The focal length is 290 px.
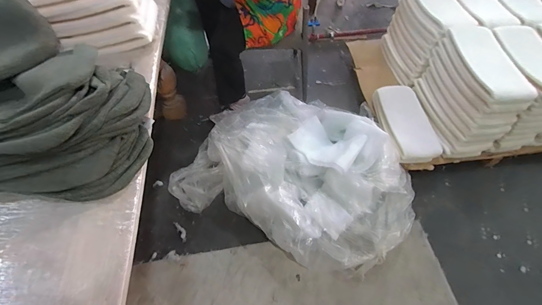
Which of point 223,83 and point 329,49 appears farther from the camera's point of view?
point 329,49

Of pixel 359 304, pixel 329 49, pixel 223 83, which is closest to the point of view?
pixel 359 304

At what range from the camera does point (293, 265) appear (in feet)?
4.010

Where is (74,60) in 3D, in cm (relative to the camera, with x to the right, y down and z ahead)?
(-42.1, -19.7, 61.2)

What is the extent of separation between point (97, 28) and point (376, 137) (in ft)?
3.365

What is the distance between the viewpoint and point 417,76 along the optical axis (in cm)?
152.6

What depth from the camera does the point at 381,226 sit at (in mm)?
1262

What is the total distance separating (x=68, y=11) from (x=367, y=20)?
207.1cm

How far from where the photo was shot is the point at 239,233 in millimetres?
1318

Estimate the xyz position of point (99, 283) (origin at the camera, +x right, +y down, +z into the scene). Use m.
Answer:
(-0.315, 0.240, 0.525)

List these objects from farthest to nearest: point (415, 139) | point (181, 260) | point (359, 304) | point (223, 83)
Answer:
point (223, 83)
point (415, 139)
point (181, 260)
point (359, 304)

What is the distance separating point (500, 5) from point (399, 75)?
537 millimetres

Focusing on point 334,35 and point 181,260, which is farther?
point 334,35

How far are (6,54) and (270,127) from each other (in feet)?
3.112

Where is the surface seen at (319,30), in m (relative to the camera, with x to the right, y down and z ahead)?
(0.360, -0.909, 2.131)

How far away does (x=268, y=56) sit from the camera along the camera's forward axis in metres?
1.964

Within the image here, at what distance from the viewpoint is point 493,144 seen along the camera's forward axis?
4.397ft

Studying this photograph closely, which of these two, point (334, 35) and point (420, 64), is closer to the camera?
point (420, 64)

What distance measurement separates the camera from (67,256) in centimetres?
54.8

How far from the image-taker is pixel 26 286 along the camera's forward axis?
526 mm

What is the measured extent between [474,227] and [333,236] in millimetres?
731

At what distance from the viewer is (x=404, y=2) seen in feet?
5.182

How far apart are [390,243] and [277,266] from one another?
19.15 inches
